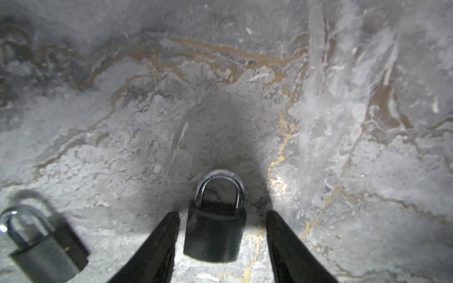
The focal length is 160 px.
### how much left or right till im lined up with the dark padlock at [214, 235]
0.4 centimeters left

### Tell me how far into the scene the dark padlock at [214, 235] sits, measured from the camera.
8.4 centimeters

